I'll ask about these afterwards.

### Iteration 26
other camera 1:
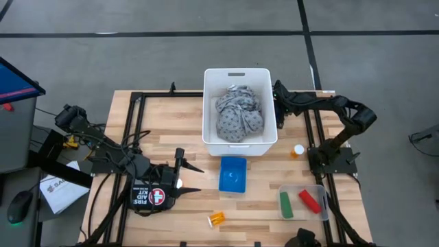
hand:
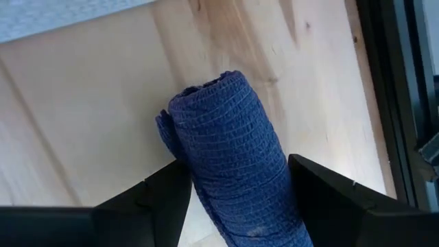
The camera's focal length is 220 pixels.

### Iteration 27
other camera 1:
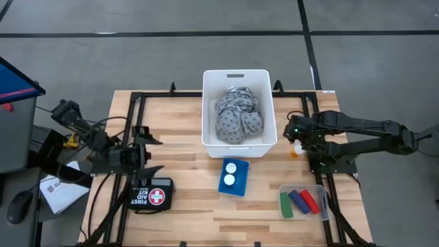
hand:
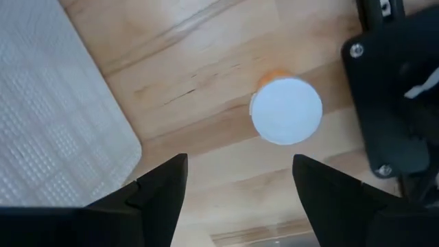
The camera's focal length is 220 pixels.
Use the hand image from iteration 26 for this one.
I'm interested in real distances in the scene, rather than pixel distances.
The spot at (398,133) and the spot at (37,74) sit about 18.9 cm from each other.
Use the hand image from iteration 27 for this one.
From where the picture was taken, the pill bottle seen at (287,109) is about 14.6 cm away.
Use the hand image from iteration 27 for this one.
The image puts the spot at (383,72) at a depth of 16.5 cm.
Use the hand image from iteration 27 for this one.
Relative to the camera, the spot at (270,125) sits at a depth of 15.2 cm.
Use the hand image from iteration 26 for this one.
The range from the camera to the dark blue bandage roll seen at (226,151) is 8.3 cm.
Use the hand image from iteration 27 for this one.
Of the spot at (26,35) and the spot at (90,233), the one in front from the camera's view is the spot at (90,233).
